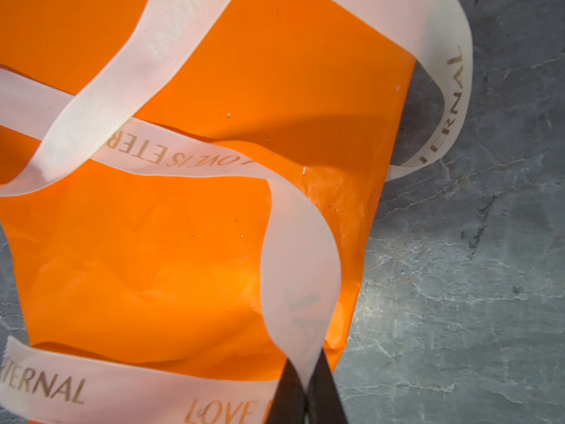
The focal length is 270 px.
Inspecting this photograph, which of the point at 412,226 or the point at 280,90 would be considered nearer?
the point at 280,90

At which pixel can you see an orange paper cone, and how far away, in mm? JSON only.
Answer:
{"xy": [173, 243], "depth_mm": 143}

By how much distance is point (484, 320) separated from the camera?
5.85 inches

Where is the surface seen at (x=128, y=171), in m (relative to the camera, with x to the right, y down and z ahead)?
(-0.075, -0.019, 0.139)

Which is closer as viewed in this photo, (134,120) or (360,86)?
(360,86)

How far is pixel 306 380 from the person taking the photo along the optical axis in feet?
0.248

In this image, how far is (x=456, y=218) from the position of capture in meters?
0.141

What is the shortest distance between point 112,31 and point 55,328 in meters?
0.142

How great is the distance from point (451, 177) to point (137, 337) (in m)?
0.184

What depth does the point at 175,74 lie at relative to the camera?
0.129 m

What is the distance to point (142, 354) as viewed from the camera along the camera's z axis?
150 millimetres

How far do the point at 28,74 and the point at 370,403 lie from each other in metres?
0.256

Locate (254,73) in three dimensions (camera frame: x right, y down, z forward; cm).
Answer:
(-1.2, -5.8, 12.1)

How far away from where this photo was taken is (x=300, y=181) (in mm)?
122

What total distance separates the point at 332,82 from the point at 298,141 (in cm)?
2.8

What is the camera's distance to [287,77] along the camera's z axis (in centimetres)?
11.8

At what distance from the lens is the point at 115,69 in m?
0.133

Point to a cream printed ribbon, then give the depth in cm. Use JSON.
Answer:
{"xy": [148, 151], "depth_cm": 13.6}
